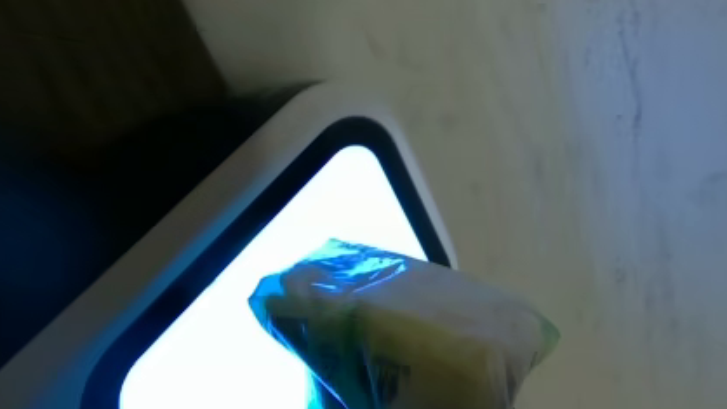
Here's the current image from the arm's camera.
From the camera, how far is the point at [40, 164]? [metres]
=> 0.158
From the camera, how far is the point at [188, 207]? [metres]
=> 0.100
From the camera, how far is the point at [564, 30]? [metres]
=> 0.148
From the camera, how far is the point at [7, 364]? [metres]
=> 0.085
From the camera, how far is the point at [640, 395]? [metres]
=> 0.227
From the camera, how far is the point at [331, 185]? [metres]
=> 0.122
